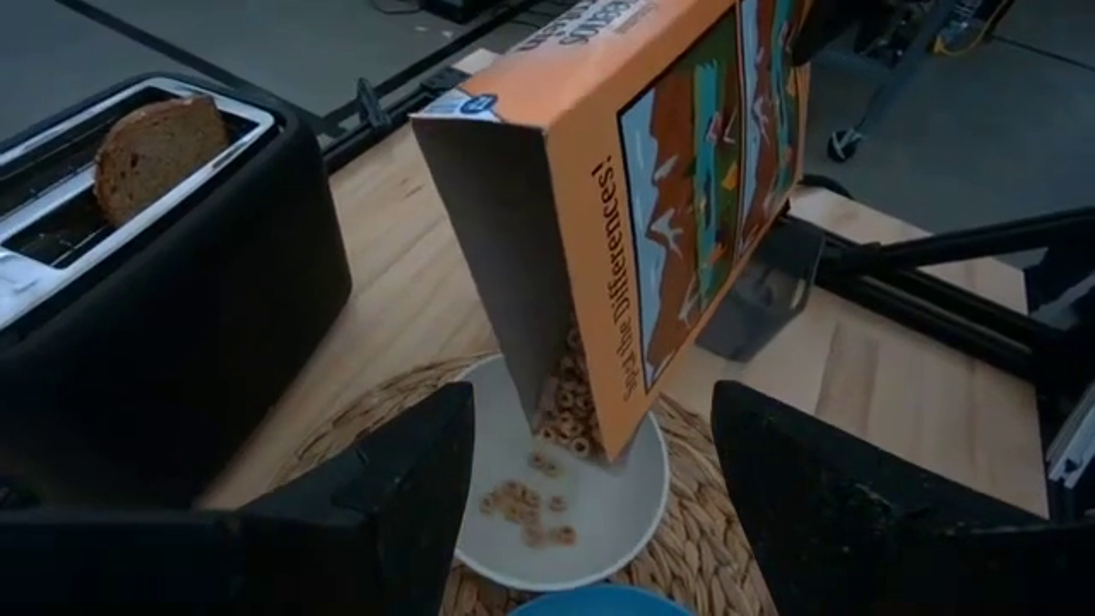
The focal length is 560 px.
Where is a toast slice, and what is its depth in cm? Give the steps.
Pixel: (168, 137)
Endpoints: (94, 192), (215, 103)
Size in the image = √((215 − 94)² + (192 − 103)²) = 150 px
True size ≈ 8.6 cm
Depth = focal length × true size ÷ size in the image = 560 × 8.6 ÷ 150 = 32.1 cm
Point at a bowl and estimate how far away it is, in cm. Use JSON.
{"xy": [618, 495], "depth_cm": 36.1}
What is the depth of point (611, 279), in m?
0.228
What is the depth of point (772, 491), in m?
0.083
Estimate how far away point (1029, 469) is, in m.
0.478
